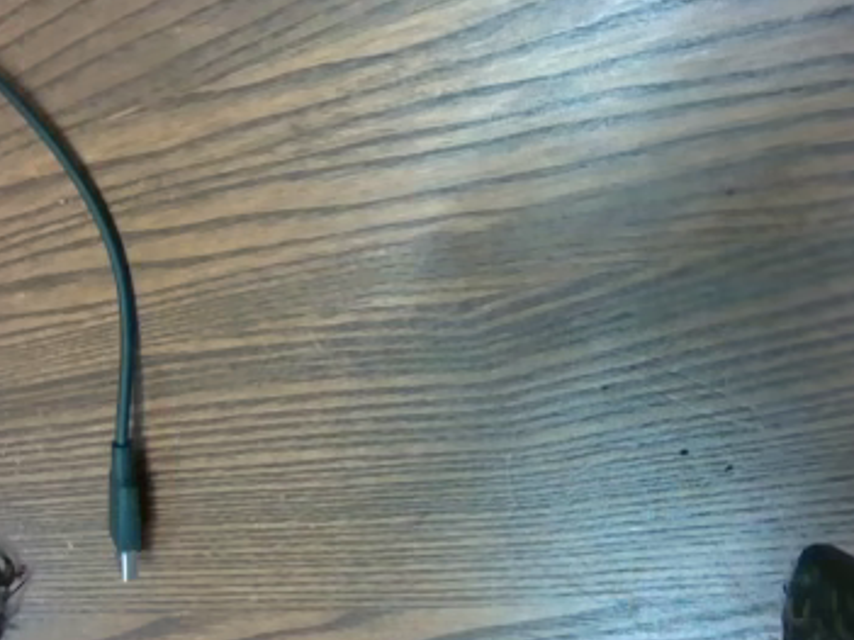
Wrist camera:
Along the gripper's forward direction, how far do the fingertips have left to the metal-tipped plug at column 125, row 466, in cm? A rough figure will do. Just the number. 14
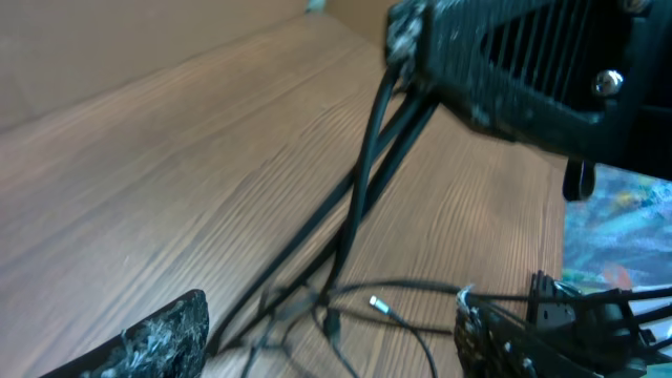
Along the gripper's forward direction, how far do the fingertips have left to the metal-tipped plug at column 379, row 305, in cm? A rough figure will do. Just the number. 28
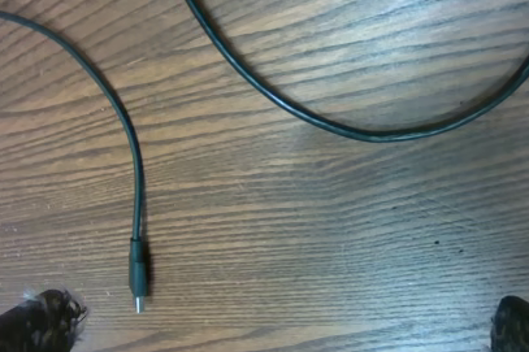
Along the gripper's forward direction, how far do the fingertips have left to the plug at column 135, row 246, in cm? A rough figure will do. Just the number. 14
